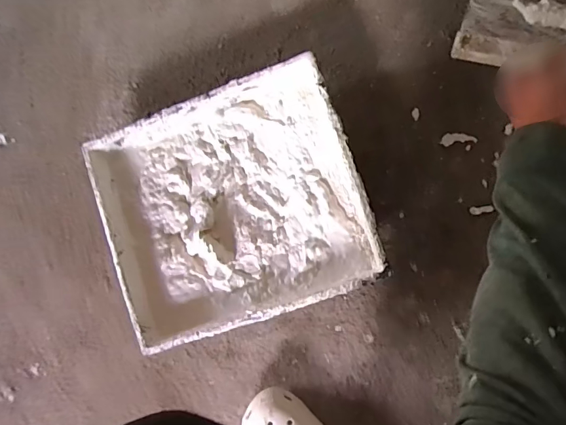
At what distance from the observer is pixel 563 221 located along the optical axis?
35.5cm

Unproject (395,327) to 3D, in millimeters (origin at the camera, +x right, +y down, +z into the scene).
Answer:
(149, 152, 559)

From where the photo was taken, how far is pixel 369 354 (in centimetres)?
56.2

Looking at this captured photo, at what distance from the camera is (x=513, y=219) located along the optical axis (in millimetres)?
371

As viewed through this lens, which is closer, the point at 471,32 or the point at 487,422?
the point at 487,422

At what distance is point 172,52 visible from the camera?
0.63 m

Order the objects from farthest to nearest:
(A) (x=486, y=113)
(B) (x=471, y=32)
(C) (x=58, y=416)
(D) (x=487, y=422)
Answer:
(C) (x=58, y=416) → (A) (x=486, y=113) → (B) (x=471, y=32) → (D) (x=487, y=422)

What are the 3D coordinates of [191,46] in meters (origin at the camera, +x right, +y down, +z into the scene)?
(-0.135, -0.245, 0.628)

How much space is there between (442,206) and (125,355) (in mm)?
487

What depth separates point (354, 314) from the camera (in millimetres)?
572

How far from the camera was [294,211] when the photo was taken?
1.809ft

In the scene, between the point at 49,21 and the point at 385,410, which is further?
the point at 49,21

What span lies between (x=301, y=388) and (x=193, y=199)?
0.974ft

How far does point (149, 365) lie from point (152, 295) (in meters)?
0.11

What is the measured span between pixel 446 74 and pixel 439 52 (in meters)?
0.03

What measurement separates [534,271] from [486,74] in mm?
314

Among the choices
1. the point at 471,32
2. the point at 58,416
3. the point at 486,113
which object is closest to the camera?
the point at 471,32

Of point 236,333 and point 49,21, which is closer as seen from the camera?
point 236,333

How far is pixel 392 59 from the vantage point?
0.58m

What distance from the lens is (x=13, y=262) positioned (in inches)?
23.72

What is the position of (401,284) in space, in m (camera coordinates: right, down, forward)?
(0.157, 0.096, 0.561)

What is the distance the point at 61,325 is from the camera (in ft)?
2.02

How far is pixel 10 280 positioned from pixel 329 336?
1.617 ft
